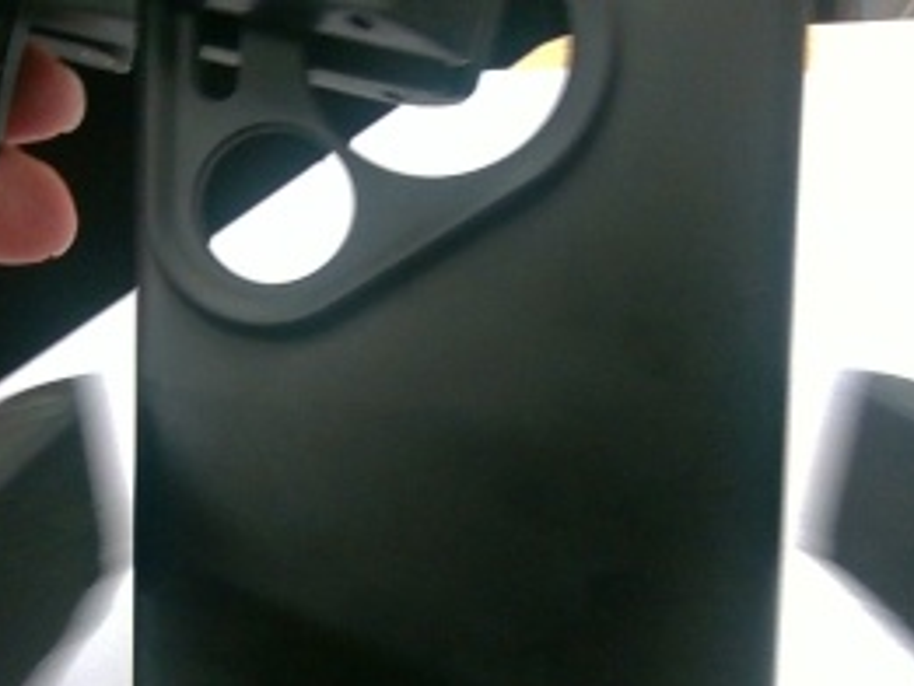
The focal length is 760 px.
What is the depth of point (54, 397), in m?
0.083
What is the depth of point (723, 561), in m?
0.079
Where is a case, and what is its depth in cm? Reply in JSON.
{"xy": [460, 526], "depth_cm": 8.4}
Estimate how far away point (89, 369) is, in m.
0.390
